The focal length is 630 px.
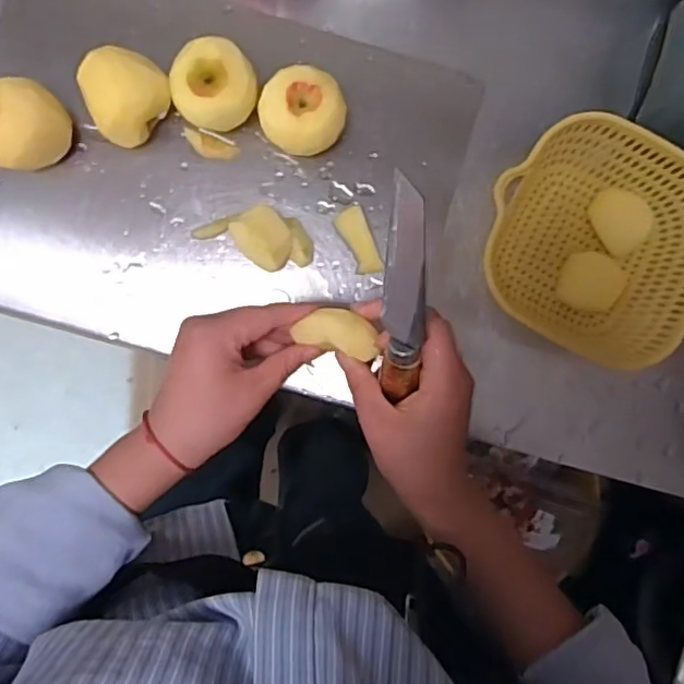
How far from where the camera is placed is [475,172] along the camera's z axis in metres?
0.535

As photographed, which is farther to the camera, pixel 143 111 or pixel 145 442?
pixel 143 111

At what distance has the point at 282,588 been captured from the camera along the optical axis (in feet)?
0.980

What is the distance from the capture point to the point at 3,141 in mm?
462

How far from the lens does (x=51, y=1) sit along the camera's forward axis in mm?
508

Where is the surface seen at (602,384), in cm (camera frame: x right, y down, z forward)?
(22.9, 3.7, 55.7)

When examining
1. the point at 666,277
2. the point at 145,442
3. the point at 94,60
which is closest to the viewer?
the point at 145,442

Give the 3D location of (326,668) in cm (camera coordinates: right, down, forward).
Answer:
(-0.6, 13.7, 26.6)

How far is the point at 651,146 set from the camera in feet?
1.580

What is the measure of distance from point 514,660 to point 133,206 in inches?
16.87

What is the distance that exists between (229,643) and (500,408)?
12.96 inches

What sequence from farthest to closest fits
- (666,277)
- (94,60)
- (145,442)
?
1. (666,277)
2. (94,60)
3. (145,442)

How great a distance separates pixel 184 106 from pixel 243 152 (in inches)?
2.50

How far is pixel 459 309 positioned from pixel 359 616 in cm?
31.4

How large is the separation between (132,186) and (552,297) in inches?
14.39

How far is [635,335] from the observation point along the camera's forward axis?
510mm

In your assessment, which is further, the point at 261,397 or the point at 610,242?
the point at 610,242

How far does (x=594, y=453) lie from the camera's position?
55.9cm

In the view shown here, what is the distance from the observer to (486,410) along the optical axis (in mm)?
554

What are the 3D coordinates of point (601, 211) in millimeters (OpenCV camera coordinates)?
(217, -110, 529)

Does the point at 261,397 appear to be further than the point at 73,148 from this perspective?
No

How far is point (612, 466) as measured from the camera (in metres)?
0.561

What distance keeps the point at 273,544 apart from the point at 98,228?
0.966ft
